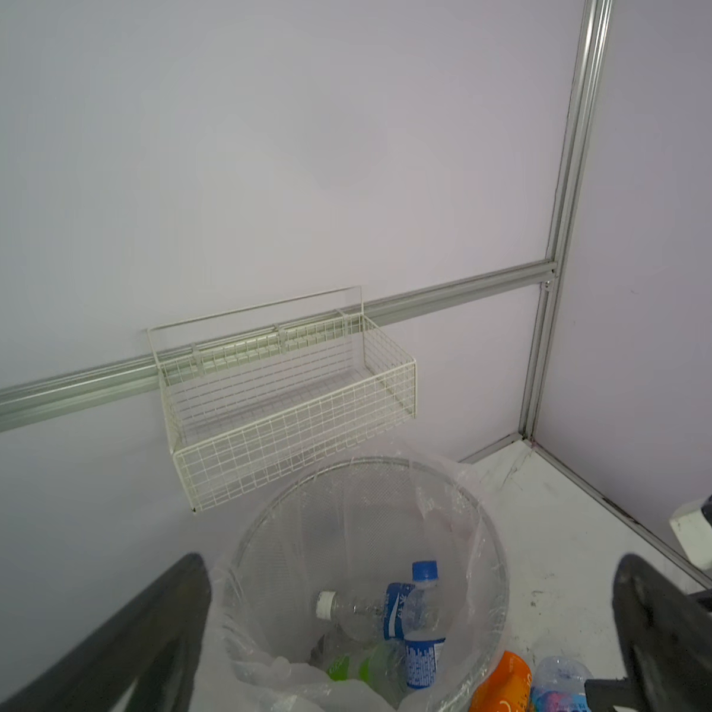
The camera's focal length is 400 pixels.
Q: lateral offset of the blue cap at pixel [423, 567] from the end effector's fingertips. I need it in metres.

right by 0.014 metres

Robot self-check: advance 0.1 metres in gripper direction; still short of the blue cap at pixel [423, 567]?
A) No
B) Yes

B

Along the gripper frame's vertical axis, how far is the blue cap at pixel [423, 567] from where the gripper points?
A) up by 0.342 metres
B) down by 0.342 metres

B

